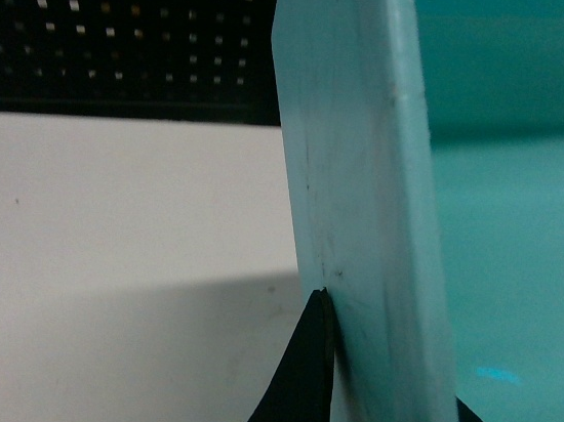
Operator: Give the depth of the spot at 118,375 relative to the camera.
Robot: about 264 millimeters
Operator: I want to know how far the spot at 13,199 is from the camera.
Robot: about 317 millimeters
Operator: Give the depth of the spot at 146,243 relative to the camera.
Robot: about 313 millimeters
